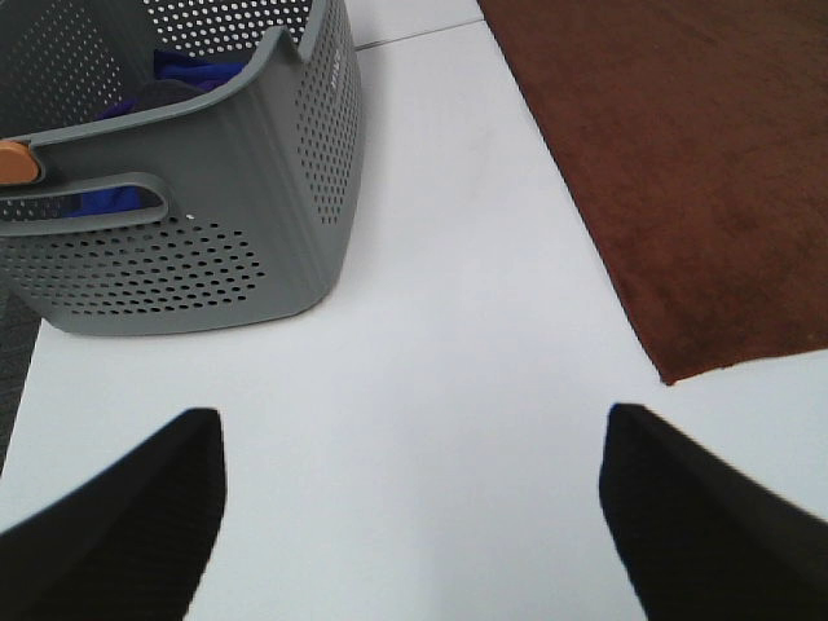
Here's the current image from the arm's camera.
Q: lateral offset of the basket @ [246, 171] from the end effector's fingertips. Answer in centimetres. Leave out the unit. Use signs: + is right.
-9.1
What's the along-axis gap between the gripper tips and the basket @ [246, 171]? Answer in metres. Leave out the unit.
0.264
